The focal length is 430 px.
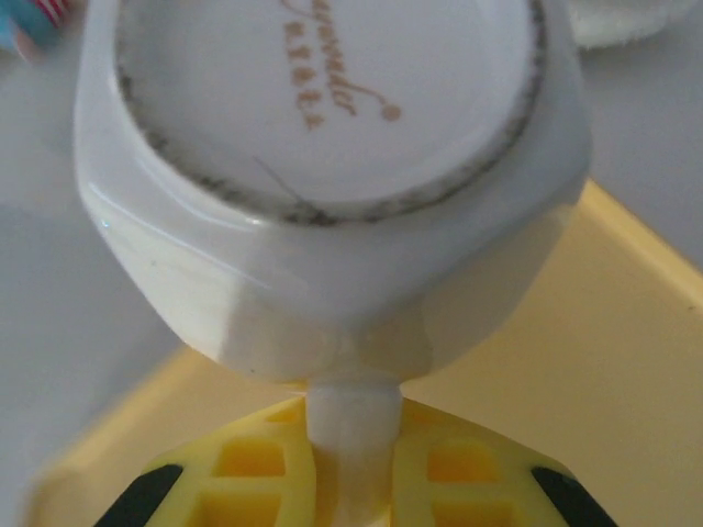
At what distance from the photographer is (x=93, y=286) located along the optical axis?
0.319 m

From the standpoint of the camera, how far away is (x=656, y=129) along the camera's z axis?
0.194 meters

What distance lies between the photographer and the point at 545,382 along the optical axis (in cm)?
18.5

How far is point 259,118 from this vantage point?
5.8 centimetres

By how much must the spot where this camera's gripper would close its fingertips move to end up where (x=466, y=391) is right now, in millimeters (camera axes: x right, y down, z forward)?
(52, 25, 103)

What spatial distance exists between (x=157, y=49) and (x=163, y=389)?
24.5 centimetres

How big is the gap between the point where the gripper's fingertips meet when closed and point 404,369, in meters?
0.031

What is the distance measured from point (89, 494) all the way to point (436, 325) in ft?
0.988

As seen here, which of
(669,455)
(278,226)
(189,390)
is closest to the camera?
(278,226)

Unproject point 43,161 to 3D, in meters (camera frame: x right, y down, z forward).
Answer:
(-0.278, -0.092, 0.388)

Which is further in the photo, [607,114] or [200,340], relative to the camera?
[607,114]

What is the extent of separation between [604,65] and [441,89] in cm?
20.2

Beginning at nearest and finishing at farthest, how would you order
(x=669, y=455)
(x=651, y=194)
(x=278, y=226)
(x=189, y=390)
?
(x=278, y=226) < (x=669, y=455) < (x=651, y=194) < (x=189, y=390)

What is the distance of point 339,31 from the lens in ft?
0.206

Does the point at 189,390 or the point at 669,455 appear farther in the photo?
the point at 189,390

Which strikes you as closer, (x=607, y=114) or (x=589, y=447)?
(x=589, y=447)

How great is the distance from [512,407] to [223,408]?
0.512ft

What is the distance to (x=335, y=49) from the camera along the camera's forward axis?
62 millimetres

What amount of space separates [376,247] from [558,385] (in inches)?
6.49

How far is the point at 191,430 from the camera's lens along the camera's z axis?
0.822 ft

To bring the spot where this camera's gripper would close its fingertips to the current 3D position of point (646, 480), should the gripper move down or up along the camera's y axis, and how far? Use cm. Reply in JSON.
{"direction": "down", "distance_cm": 4.9}

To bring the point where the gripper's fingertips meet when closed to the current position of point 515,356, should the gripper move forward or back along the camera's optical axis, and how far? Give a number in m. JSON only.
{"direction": "forward", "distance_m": 0.099}

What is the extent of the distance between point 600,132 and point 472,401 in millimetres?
141

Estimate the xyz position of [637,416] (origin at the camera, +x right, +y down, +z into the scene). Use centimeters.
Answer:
(11.4, 6.1, 16.9)

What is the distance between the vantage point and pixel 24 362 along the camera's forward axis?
12.97 inches

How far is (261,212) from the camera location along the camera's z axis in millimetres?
52

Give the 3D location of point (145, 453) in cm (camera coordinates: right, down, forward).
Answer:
(-12.3, 11.5, 25.9)
